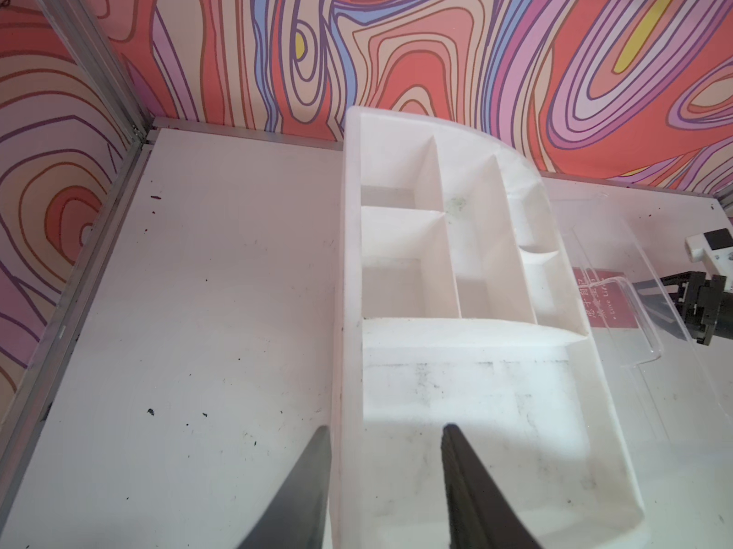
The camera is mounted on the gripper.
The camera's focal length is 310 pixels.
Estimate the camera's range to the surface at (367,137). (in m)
0.212 m or so.

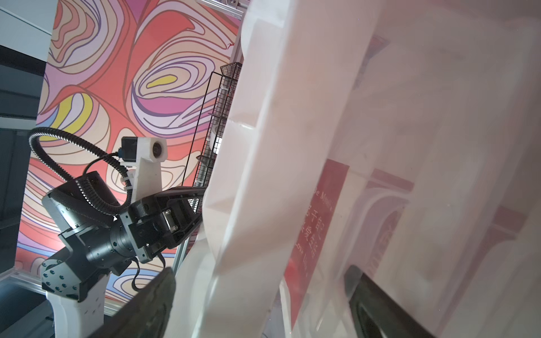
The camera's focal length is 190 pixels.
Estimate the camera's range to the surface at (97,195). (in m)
0.252 m or so.

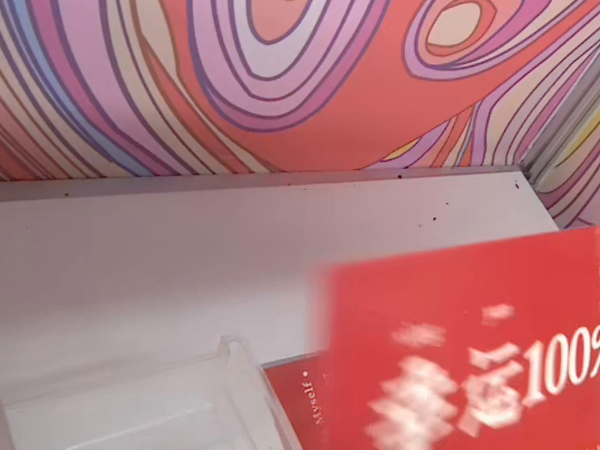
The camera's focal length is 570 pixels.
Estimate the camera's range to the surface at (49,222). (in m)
0.537 m or so.

